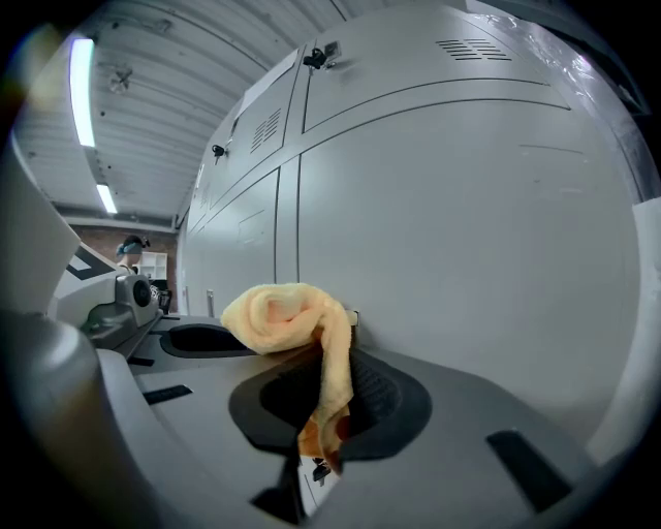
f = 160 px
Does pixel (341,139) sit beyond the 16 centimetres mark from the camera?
no

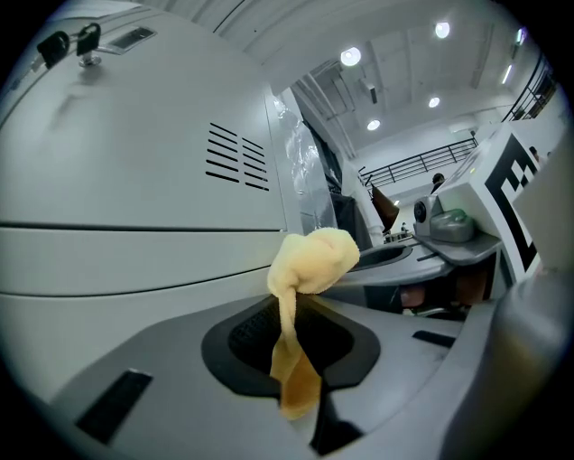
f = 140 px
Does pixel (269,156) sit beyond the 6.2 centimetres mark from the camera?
yes

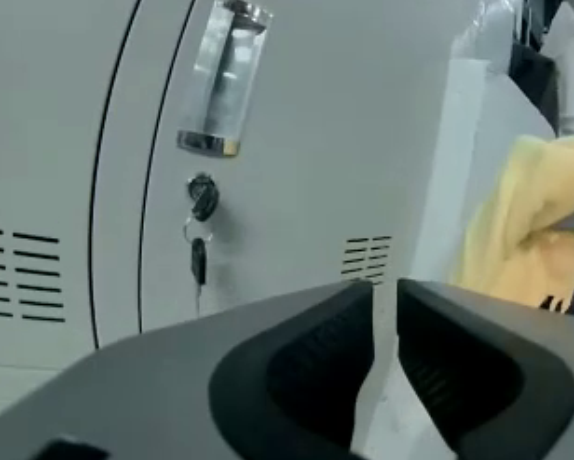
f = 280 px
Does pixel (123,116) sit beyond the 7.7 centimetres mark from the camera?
yes

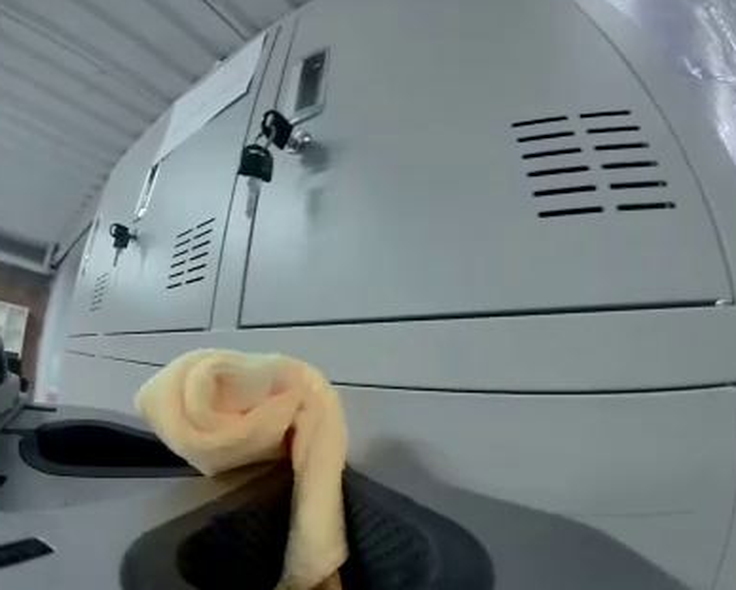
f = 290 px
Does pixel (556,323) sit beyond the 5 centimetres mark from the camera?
yes

